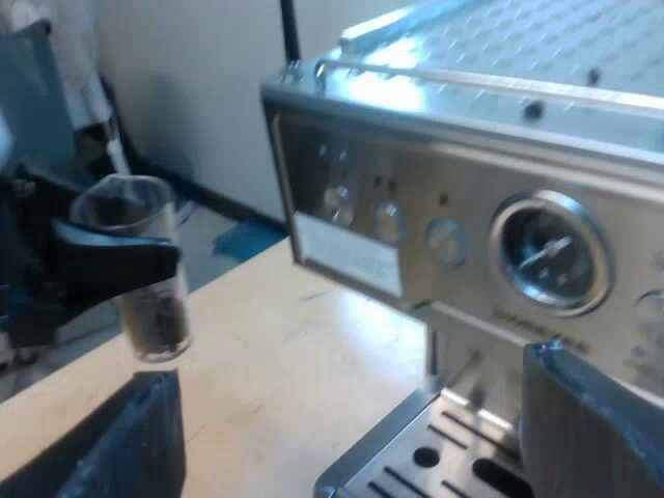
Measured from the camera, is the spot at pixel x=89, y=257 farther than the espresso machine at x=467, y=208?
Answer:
Yes.
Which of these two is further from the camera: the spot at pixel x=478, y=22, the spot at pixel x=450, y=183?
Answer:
The spot at pixel x=478, y=22.
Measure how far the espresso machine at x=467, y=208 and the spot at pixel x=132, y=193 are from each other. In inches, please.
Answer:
9.0 inches.
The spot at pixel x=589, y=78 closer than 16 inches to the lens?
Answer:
Yes.
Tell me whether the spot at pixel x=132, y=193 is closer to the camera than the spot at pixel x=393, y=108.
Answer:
No.
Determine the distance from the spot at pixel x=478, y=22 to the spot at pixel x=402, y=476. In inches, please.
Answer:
11.3 inches.
